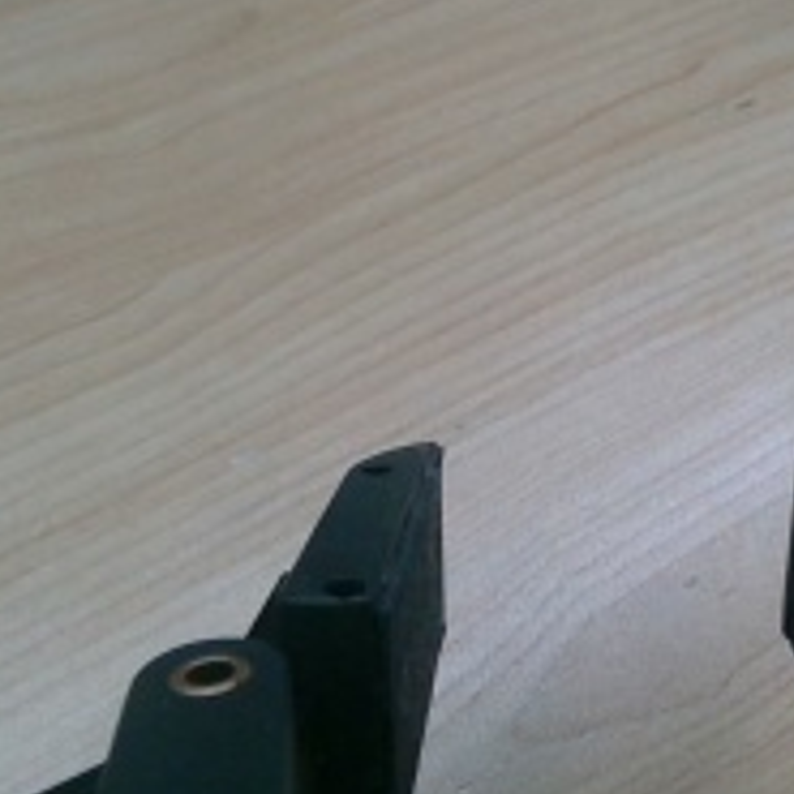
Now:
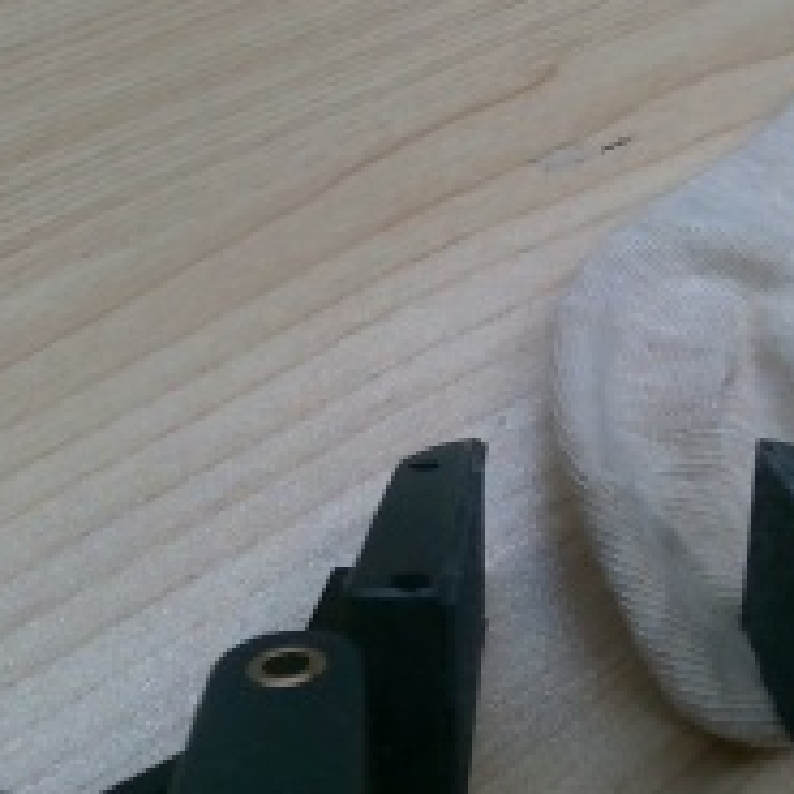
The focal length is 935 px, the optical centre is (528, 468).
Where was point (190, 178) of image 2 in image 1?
[485, 124]
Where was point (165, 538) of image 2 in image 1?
[507, 297]
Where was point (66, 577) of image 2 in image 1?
[456, 314]
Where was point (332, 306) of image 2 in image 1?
[583, 188]
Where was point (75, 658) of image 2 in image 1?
[469, 349]
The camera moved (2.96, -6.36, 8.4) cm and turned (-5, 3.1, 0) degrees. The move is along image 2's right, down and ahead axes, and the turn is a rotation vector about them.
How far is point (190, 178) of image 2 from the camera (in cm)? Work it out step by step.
In image 1: (485, 124)
Lens distortion: small
With the camera's turn undone = (485, 124) rotated by (5, -3.1, 0) degrees = (432, 26)
Parallax in x = 432 − 190 = 242 px
Pixels from centre = 432 − 528 = -96 px
Depth = (focal length × move right − pixels from centre × move ahead) / parallax = (935 × 2.96 − (-96) × 8.4) / 242 = (2767.6 − (-806.4)) / 242 = 3574 / 242 = 14.8 cm
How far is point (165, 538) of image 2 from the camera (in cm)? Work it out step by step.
In image 1: (507, 297)
Lens distortion: small
With the camera's turn undone = (507, 297) rotated by (5, -3.1, 0) degrees = (455, 210)
Parallax in y = 210 − 538 = -328 px
Pixels from centre = 210 − 468 = -258 px
Depth = (focal length × move down − pixels from centre × move ahead) / parallax = (935 × (-6.36) − (-258) × 8.4) / (-328) = (-5946.6 − (-2167.2)) / (-328) = -3779.4 / (-328) = 11.5 cm
